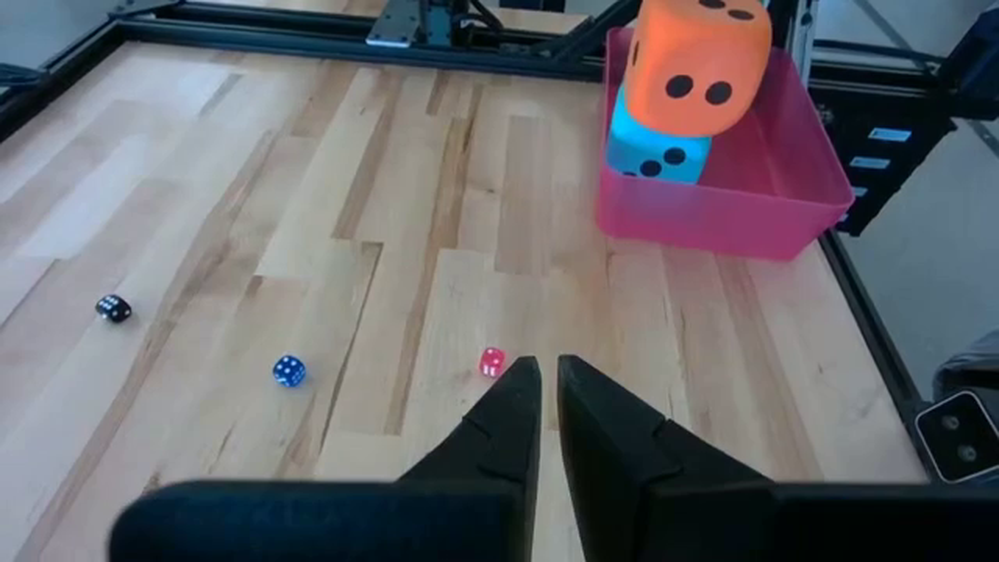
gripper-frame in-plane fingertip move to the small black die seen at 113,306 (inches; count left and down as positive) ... 11, 3
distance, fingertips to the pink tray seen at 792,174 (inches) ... 17
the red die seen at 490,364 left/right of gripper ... left
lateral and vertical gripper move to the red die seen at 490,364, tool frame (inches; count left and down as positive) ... 1, 4
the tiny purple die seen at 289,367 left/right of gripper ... left
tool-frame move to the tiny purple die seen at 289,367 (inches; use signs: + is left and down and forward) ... 6, 4, 7
